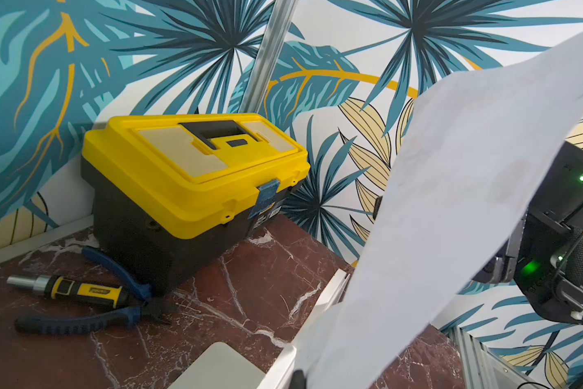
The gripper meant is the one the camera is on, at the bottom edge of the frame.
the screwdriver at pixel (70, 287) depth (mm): 323
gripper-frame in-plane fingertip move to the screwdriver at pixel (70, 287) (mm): left by 277; down by 120
